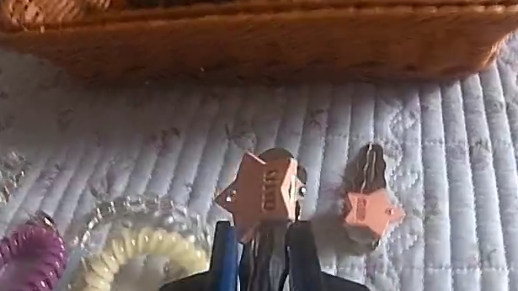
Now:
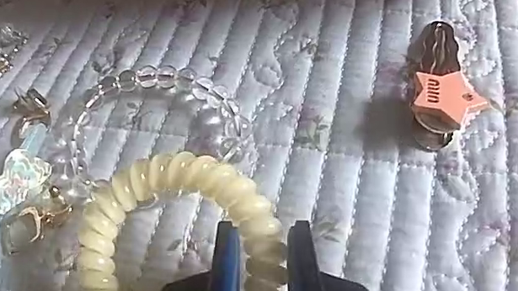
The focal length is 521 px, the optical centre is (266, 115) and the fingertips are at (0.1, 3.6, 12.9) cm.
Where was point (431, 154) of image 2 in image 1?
[362, 257]
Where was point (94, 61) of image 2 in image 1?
[91, 186]
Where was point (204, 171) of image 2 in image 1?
[182, 250]
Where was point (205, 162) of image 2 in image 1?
[183, 243]
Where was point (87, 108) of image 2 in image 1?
[89, 229]
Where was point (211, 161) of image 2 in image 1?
[188, 246]
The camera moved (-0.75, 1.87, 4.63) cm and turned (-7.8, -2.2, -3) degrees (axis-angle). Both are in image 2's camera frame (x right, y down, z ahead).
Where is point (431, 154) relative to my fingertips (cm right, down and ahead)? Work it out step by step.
Same point in image 1: (362, 257)
Lens distortion: small
With the camera's turn undone = (362, 257) rotated by (7.8, 2.2, 3) degrees = (374, 189)
Disparity in x = 374 - 431 = -57 px
Pixels from centre = 374 - 266 = 108 px
Depth = (focal length * move right - pixels from centre * move ahead) / disparity = (521 * (-0.75) - 108 * 4.63) / (-57) = (-390.75 - 500.04) / (-57) = -890.79 / (-57) = 15.6 cm
Right of the camera ~ 5.1 cm
Down from the camera ~ 1.2 cm
Offset = (right, down, depth) - fingertips = (5.1, 1.2, 15.6) - (0.1, 3.6, 12.9) = (5.0, -2.4, 2.7) cm
Is that point where the fingertips would close? no
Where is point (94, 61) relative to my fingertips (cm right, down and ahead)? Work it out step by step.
Same point in image 1: (91, 186)
Lens distortion: too large to triangulate
Estimated depth ~ 19.8 cm
Right of the camera ~ -6.8 cm
Down from the camera ~ -2.1 cm
Offset = (right, down, depth) - fingertips = (-6.8, -2.1, 19.8) - (0.1, 3.6, 12.9) = (-6.9, -5.7, 6.9) cm
Is that point where the fingertips would close? no
